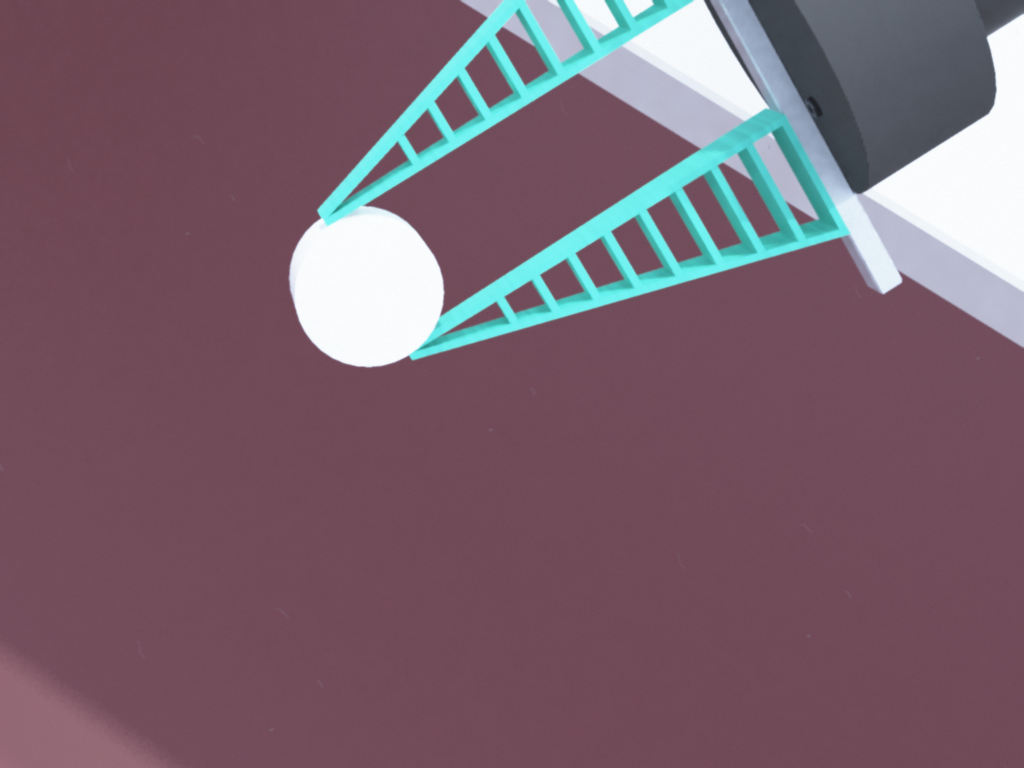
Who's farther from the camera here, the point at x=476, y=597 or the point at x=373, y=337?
As for the point at x=476, y=597 and the point at x=373, y=337, the farther away is the point at x=476, y=597.
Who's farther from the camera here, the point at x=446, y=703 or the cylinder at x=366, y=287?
As for the point at x=446, y=703 and the cylinder at x=366, y=287, the farther away is the point at x=446, y=703.
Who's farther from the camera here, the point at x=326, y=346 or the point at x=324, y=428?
As for the point at x=326, y=346 and the point at x=324, y=428, the farther away is the point at x=324, y=428.
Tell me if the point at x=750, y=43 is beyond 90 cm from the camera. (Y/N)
N
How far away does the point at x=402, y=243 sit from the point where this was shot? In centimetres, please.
The distance from the camera to the point at x=402, y=243 comes out to 43.9 cm.
